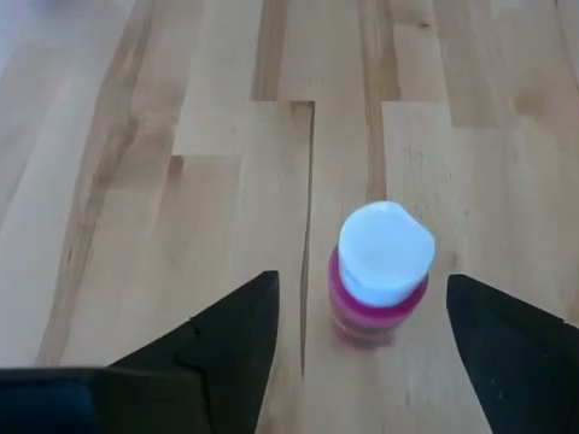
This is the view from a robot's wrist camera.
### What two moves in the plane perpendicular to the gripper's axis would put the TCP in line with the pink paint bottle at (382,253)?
Right: 0.2 in, then up: 0.4 in

